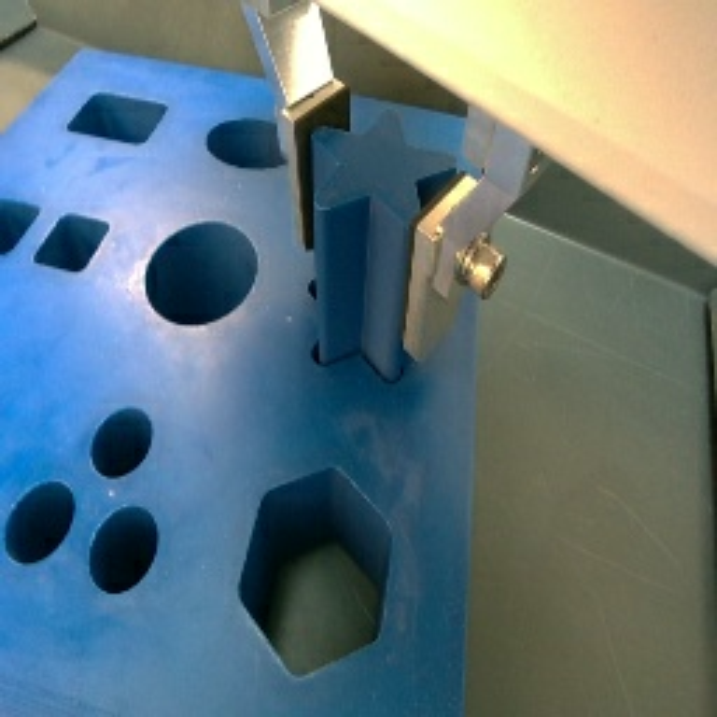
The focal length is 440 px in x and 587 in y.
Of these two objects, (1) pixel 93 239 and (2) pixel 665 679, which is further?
(1) pixel 93 239

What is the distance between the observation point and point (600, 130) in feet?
0.23

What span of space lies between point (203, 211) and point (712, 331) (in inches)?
10.64

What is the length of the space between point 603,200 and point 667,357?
0.248 feet

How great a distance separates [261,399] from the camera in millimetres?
152

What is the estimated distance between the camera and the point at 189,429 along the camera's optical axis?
0.14m

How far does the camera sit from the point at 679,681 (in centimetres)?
16.2

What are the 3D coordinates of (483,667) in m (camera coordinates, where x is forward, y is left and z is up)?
(0.162, -0.049, -0.087)

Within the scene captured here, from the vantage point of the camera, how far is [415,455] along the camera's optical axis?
0.14m

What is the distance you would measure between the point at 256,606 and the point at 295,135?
0.11 meters

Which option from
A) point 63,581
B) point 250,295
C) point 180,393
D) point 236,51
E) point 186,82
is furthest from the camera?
point 236,51

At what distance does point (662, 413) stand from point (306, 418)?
0.598 ft

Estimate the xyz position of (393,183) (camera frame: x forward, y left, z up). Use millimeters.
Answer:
(122, -12, 37)

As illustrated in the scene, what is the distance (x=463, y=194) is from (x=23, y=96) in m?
0.35

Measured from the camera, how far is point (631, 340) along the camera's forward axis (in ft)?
0.77

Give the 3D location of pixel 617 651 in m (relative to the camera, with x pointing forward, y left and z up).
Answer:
(0.166, -0.102, -0.084)

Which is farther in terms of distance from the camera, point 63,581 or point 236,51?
point 236,51

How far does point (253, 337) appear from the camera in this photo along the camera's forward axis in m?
0.16

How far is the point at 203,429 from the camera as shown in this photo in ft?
0.48

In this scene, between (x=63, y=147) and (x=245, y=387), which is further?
(x=63, y=147)

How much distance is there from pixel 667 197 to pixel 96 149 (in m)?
0.23

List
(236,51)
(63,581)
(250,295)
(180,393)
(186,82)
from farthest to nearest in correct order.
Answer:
(236,51)
(186,82)
(250,295)
(180,393)
(63,581)

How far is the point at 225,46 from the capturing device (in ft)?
1.02
